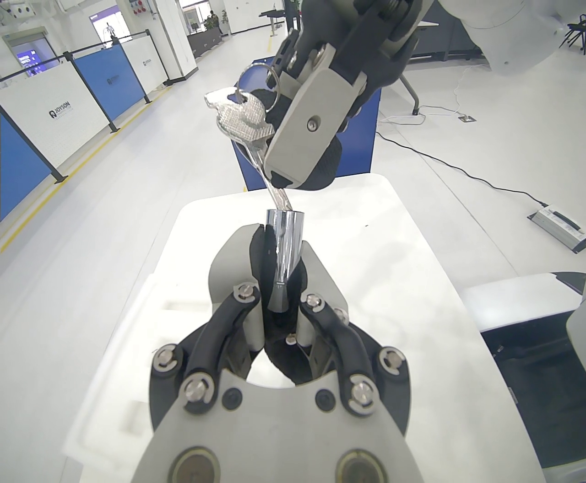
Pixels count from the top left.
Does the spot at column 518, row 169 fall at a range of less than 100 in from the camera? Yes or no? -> Yes
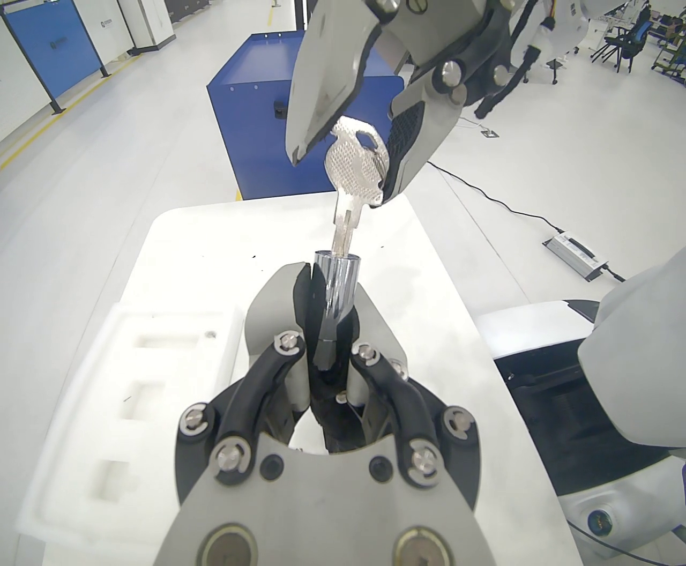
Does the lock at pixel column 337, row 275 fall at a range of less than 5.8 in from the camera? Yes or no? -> Yes
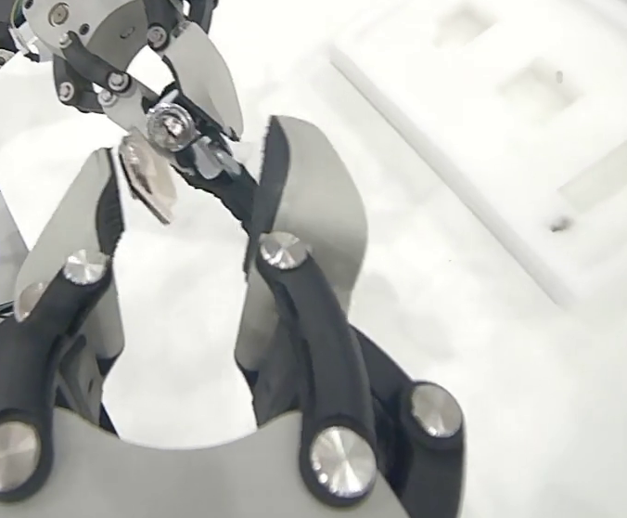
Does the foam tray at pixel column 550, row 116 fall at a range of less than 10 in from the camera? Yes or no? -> No
